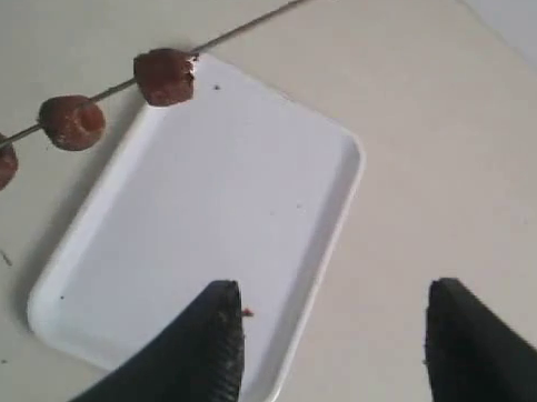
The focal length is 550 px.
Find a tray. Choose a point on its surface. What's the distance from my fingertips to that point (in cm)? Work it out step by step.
Where the fingertips would meet: at (337, 320), depth ≈ 12.0 cm
Tray: at (229, 183), depth ≈ 47.4 cm
Ahead = object depth - fingertip depth = 47.4 - 12.0 = 35.4 cm
Right of the fingertips ≈ -8.9 cm
Down from the fingertips ≈ -1.9 cm
Distance = √(ahead² + right² + down²) = √(35.4² + (-8.9)² + (-1.9)²) = 36.6 cm
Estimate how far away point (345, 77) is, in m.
0.55
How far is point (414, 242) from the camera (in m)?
0.52
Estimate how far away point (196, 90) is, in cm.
48.8
